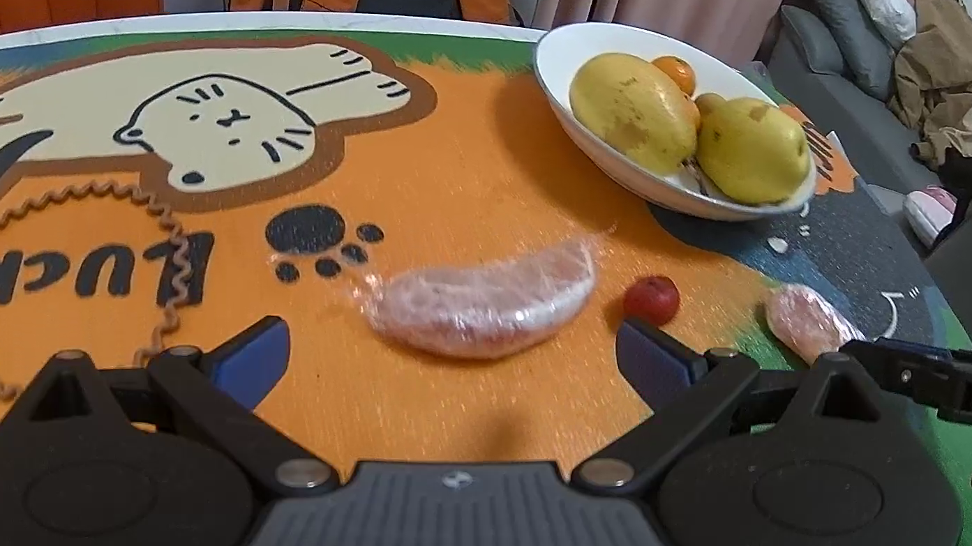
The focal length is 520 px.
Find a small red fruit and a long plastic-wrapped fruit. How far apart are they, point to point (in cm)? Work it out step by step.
Small red fruit: pixel (652, 298), depth ≈ 20.8 cm
Long plastic-wrapped fruit: pixel (481, 301), depth ≈ 19.2 cm
Difference across the image ≈ 7.4 cm
Depth difference = 20.8 − 19.2 = 1.6 cm
Distance = √(difference across the image² + depth difference²) = √(7.4² + 1.6²) = 7.6 cm
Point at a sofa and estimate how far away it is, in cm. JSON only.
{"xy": [879, 67], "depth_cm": 139.0}
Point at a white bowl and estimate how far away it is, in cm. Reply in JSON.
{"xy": [558, 81], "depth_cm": 30.3}
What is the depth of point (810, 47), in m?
1.523
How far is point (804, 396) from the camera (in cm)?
7.0
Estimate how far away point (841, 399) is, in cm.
7.4
